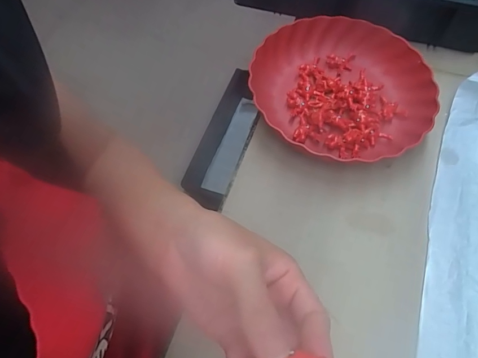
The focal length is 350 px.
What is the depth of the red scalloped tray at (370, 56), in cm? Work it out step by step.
Endpoints: (248, 86), (438, 86)
Actual size ≈ 26.5 cm
Apparent size = 438 - 248 = 190 px
Depth = focal length · actual size / apparent size = 350 · 26.5 / 190 = 48.8 cm
